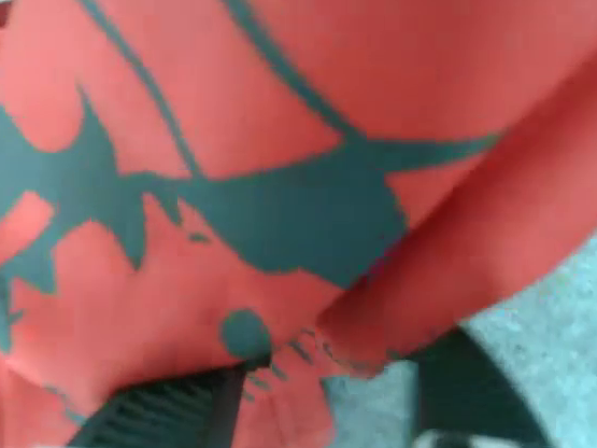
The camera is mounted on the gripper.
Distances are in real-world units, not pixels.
Next, the distance between pixel (301, 406) and pixel (526, 377).

Best guess: 0.073 metres.

Next, the distance between pixel (146, 336) and pixel (75, 345).

Best guess: 0.017 metres.

Next, the distance between pixel (151, 355) and pixel (445, 391).

Best guess: 0.057 metres.

